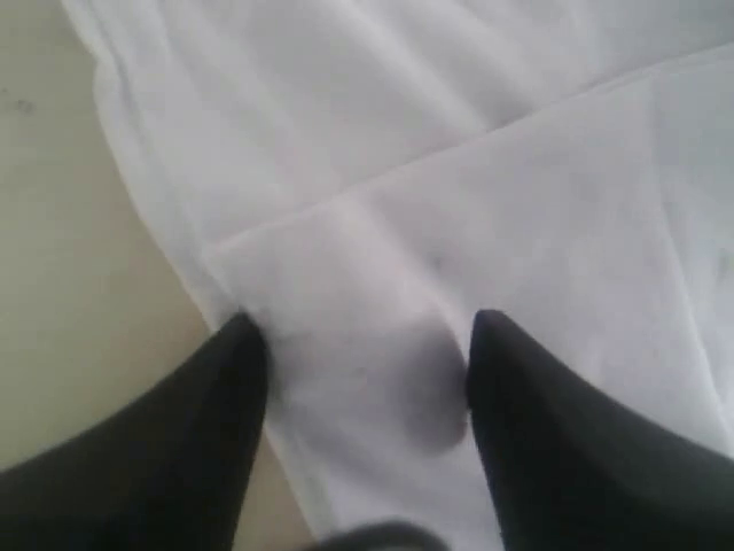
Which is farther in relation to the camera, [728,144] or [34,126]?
[728,144]

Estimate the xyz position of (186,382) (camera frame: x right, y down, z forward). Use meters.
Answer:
(-0.030, 0.022, 0.095)

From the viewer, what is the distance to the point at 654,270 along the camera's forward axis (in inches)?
5.72

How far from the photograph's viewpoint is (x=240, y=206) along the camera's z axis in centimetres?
12.0

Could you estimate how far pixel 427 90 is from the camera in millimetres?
125

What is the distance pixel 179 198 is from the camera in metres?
0.12

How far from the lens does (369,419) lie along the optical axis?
134 mm

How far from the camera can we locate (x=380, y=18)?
0.395ft

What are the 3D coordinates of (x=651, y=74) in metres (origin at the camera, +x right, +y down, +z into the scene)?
(0.069, -0.042, 0.137)

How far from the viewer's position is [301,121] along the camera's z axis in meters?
0.12

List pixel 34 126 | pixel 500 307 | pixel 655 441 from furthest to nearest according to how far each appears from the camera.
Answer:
pixel 500 307, pixel 34 126, pixel 655 441

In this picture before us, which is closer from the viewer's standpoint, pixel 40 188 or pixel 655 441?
pixel 655 441

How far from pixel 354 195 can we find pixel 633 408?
0.09m

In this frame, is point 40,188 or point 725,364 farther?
point 725,364

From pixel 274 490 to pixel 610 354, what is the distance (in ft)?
0.29

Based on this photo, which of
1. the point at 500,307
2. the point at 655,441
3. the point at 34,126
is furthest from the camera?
the point at 500,307

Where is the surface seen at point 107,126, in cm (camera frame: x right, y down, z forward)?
(-5.1, -2.4, 11.2)

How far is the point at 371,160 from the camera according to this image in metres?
0.12

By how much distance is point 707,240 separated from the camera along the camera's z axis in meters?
0.15

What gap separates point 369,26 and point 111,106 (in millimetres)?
55

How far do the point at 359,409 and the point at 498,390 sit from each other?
0.117 ft

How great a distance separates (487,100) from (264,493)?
0.10m

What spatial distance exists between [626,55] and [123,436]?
0.432 feet
